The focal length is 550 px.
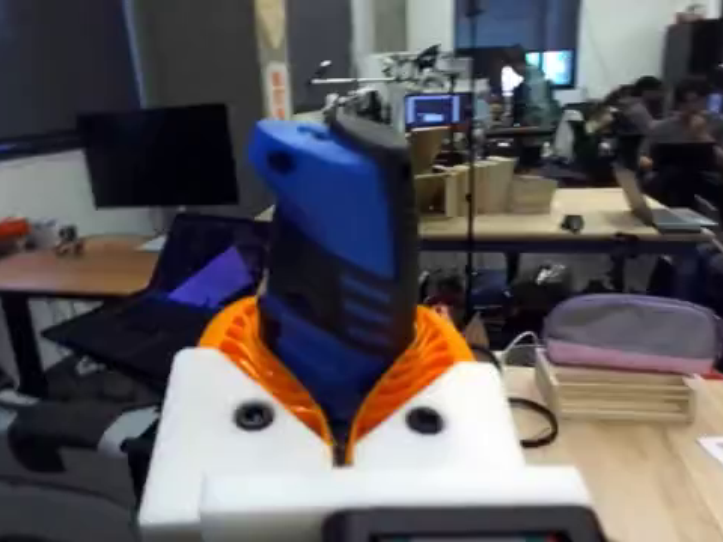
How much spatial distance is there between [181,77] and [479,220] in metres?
1.763

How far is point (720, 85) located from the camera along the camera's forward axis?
4.249 metres

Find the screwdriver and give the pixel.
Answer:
[344,271]

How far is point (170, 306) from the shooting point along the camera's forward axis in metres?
1.049

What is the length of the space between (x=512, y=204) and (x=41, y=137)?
1915 millimetres

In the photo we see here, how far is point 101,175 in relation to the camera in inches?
69.60

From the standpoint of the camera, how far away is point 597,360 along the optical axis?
2.614ft

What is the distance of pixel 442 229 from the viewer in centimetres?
212.6

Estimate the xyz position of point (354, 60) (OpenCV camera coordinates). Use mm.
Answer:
(-61, -1804, 4701)

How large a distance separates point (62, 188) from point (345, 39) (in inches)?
122.38

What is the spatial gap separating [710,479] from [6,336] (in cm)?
221.3

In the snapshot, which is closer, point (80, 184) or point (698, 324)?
point (698, 324)

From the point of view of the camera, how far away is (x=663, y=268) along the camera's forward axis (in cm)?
250.4

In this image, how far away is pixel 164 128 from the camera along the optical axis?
5.489 ft

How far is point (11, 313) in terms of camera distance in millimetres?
1991

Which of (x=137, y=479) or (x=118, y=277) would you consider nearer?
(x=137, y=479)

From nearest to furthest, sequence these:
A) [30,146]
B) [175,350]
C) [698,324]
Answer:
[698,324], [175,350], [30,146]

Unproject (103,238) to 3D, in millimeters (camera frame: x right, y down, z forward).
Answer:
(-891, -112, 1848)
